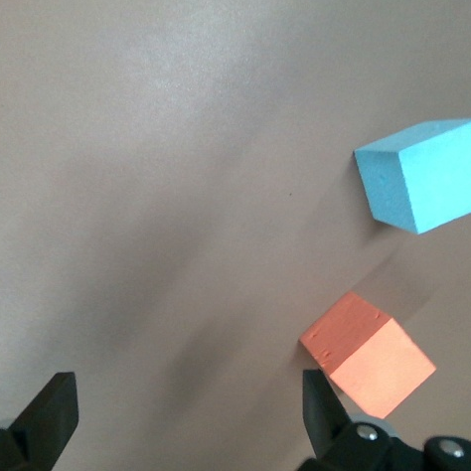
(1) To point directly at the loose cyan block at [428, 174], which way does the arm need to shift in the wrist camera view, upward or downward?
a: down b: up
Solution: b: up
(2) How far does the arm still need to advance before the fingertips are even with the loose cyan block at [428, 174]?
a: 0.9 cm b: 1.9 cm c: 4.3 cm d: 9.3 cm
Solution: d: 9.3 cm
(3) The loose cyan block at [428, 174] — left of the gripper or not?
a: No b: Yes
Solution: a: No
